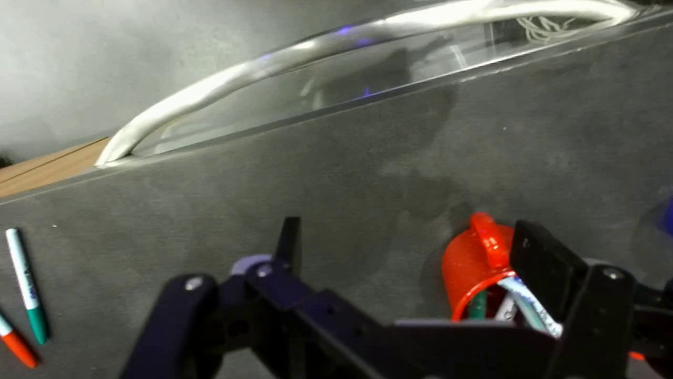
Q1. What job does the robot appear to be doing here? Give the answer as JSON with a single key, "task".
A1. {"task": "handling a mug with markers in it"}

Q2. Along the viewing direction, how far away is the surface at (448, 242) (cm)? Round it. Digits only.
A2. 34

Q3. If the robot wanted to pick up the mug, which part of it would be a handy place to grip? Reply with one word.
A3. Handle

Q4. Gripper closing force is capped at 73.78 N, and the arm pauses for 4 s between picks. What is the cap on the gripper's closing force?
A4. It's 73.78 N.

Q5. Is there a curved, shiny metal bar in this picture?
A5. Yes, there is one.

